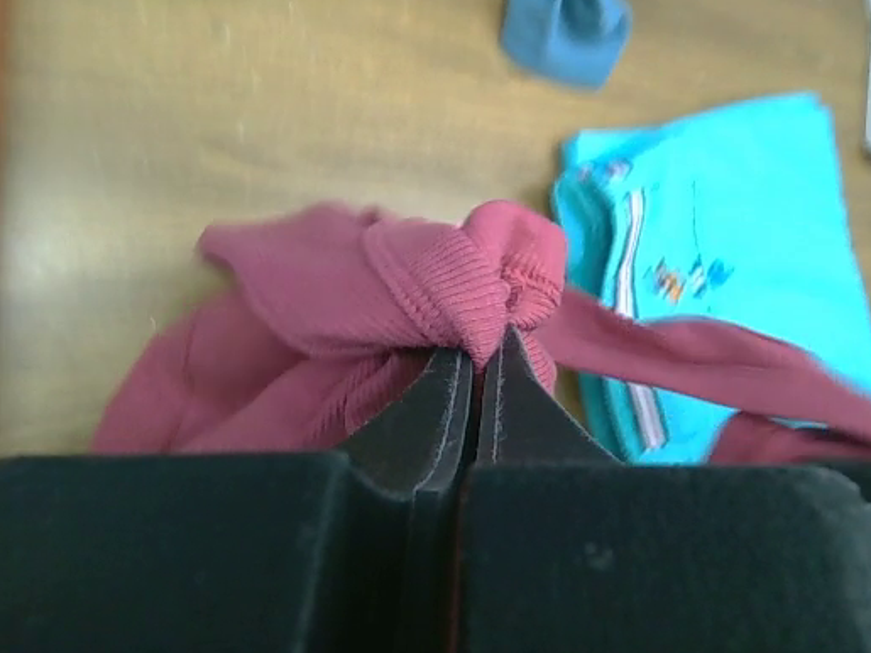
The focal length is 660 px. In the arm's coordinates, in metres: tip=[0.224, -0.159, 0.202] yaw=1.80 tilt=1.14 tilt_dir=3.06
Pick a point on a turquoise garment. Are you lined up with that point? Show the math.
Turquoise garment: at (731, 235)
Where the gripper would land, going straight down: (270, 360)
Gap right in the image: about 0.298 m
Gap up in the image: about 0.089 m
Image right, in the arm's axes = (cos(yaw), sin(yaw)) = (cos(1.80), sin(1.80)) = (-0.227, 0.974)
Image up, in the arm's axes = (-sin(yaw), cos(yaw)) = (-0.974, -0.227)
Move = gap right * image right + gap up * image up = 0.298 * (-0.227, 0.974) + 0.089 * (-0.974, -0.227) = (-0.154, 0.270) m
New position = tip + move = (0.224, -0.159) + (-0.154, 0.270) = (0.070, 0.111) m
Length of the move = sqrt((-0.154)^2 + 0.270^2) = 0.311 m
Lined up (within 0.02 m)? 0.311 >= 0.02, so no
